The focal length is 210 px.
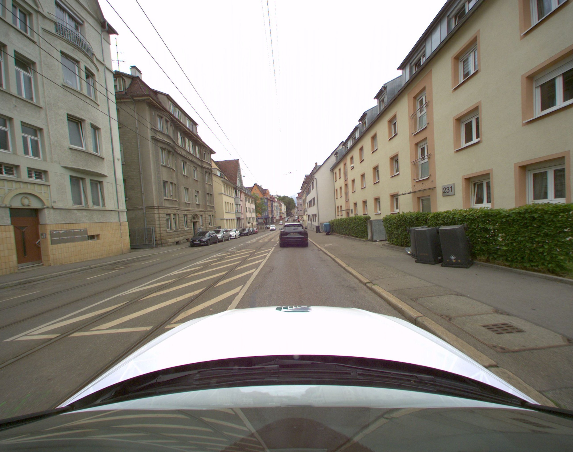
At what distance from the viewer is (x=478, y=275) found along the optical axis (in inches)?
177

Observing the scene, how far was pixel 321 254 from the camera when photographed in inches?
420

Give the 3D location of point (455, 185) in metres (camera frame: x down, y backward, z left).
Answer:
(-1.73, -9.50, -7.32)

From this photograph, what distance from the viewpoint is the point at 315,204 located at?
36.4m

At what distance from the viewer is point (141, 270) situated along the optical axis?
915cm

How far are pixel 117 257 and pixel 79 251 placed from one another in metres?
1.88

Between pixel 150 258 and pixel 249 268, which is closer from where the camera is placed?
pixel 249 268

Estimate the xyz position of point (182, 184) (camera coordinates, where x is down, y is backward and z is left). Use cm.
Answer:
(-471, -2517, 1274)

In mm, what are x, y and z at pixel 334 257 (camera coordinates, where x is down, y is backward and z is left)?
(1324, -8801, -1805)

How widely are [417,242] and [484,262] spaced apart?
151cm

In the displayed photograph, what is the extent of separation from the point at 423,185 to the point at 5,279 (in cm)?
1884

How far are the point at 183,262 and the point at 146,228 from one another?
11698 mm

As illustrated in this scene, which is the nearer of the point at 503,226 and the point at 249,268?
the point at 503,226

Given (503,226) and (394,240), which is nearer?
(503,226)

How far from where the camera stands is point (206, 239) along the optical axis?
20731 mm

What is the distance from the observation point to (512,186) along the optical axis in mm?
7129

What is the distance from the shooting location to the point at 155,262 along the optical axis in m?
11.1

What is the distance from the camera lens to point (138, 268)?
9.61 m

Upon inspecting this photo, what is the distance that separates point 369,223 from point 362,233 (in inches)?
52.3

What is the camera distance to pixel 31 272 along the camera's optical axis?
927 centimetres

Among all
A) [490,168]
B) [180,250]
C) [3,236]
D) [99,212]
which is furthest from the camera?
[180,250]

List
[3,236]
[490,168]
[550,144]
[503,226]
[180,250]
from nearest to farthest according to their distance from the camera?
[503,226] → [550,144] → [490,168] → [3,236] → [180,250]

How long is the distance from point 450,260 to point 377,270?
180 cm
